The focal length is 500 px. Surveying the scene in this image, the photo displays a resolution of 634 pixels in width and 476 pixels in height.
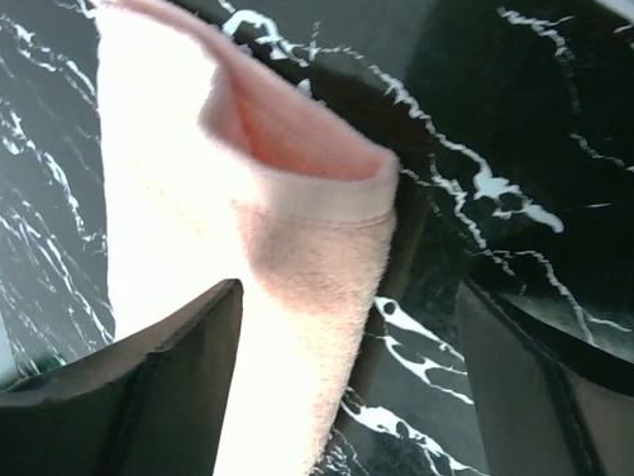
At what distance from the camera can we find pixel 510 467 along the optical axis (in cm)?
9.9

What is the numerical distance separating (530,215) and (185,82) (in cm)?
13.4

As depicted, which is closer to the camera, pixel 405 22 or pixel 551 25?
pixel 551 25

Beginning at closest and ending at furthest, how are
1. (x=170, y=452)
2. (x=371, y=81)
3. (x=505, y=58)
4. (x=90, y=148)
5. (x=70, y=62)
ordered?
(x=170, y=452) < (x=505, y=58) < (x=371, y=81) < (x=70, y=62) < (x=90, y=148)

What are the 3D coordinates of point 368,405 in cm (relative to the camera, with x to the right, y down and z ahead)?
(2.3, 7.3, 21.6)

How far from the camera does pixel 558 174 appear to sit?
0.388 ft

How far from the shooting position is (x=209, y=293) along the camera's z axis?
0.13 metres

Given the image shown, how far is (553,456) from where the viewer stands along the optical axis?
77mm

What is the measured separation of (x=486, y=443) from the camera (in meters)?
0.12

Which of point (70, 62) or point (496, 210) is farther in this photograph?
point (70, 62)

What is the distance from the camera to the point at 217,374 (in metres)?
0.12

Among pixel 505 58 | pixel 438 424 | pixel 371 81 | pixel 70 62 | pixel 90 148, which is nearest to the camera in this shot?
pixel 505 58

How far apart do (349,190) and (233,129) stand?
2.09 inches

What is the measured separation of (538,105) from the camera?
115 mm

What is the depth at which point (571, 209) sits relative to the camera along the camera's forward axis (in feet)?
0.39

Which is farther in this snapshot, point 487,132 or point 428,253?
point 428,253

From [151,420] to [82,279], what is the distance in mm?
362

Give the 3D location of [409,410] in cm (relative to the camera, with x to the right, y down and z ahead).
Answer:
(3.7, 6.9, 19.8)

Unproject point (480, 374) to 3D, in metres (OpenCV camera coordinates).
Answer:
(0.041, 0.034, 0.121)

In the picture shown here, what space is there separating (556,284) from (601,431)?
76 millimetres

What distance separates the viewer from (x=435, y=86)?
13.1cm

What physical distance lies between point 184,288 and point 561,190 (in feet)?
0.66
